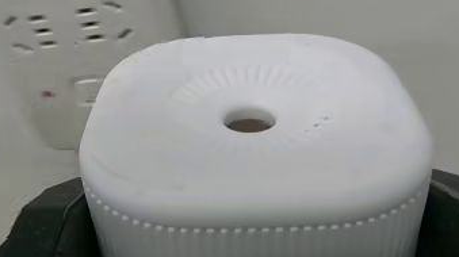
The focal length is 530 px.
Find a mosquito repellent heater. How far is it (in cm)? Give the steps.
Location: (256, 164)
Edge pixels: (100, 244), (414, 244)
Size in pixels = 414 - 100 = 314 px
True size ~ 4.8 cm
Depth = focal length * true size / size in pixels = 530 * 4.8 / 314 = 8.1 cm
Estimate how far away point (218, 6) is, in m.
0.25
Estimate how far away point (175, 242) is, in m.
0.07
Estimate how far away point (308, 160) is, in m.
0.08
